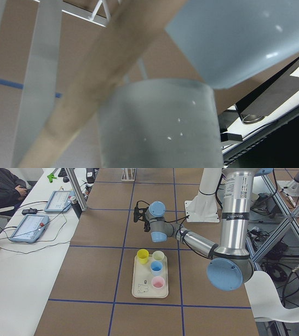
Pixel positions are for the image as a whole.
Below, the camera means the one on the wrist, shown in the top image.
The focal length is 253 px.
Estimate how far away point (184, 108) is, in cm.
11.1
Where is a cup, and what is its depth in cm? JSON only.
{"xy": [243, 8], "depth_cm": 9.1}
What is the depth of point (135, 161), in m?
0.106
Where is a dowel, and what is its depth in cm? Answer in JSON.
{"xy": [123, 68], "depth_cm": 7.2}
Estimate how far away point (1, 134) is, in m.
0.399
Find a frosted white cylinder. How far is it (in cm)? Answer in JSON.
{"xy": [160, 150], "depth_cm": 10.4}
